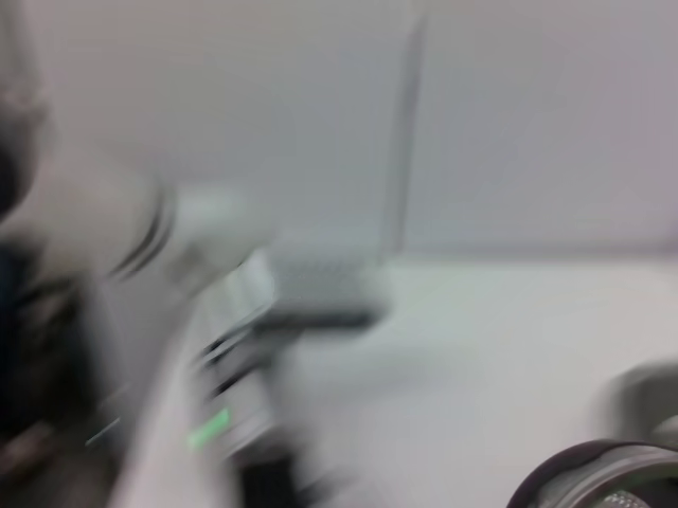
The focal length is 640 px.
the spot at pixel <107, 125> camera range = 680 mm
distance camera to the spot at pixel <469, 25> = 611 mm
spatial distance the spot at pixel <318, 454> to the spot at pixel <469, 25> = 424 mm
